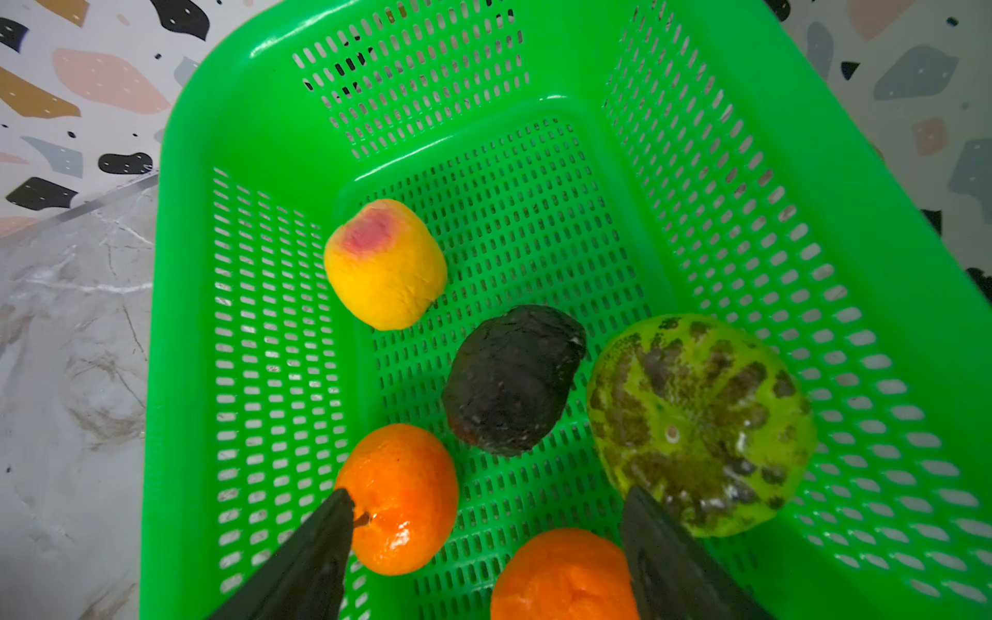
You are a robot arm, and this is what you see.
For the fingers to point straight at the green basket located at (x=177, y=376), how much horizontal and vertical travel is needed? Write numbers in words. left twelve centimetres; up zero centimetres
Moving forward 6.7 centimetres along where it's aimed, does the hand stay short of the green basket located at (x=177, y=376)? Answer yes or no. no
